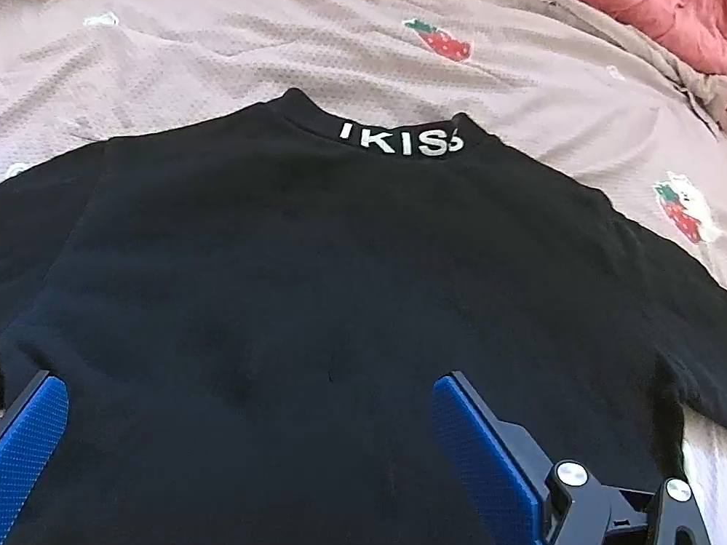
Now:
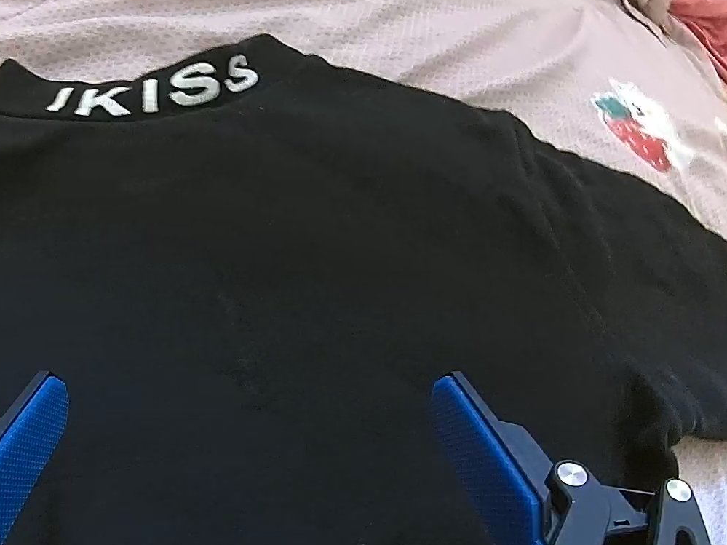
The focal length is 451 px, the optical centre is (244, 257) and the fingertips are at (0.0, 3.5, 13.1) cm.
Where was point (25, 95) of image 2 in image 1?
[316, 119]
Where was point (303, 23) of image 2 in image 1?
[480, 105]
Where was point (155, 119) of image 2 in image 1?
[409, 160]
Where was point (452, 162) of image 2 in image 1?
[568, 218]
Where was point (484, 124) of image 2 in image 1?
[585, 196]
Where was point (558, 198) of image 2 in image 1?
[624, 247]
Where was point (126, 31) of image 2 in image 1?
[371, 88]
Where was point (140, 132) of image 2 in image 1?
[401, 166]
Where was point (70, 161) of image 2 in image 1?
[355, 176]
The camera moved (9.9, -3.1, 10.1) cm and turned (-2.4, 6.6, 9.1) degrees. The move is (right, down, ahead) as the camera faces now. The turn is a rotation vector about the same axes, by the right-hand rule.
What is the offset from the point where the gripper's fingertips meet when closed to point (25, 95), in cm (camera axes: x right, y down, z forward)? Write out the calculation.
Same point in image 1: (316, 119)
Lens distortion: too large to triangulate
Estimated depth ≈ 17.9 cm
Right of the camera ≈ -10.0 cm
Down from the camera ≈ -7.4 cm
From the fingertips = (right, down, depth) - fingertips = (-10.0, -7.4, 17.9) - (0.0, 3.5, 13.1) = (-10.0, -10.9, 4.8) cm
Between the fingers? no
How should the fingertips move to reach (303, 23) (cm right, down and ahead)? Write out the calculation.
Same point in image 1: (480, 105)
Lens distortion: too large to triangulate
Estimated depth ≈ 22.7 cm
Right of the camera ≈ 3.3 cm
Down from the camera ≈ -13.1 cm
From the fingertips = (right, down, depth) - fingertips = (3.3, -13.1, 22.7) - (0.0, 3.5, 13.1) = (3.3, -16.6, 9.6) cm
Between the fingers? no
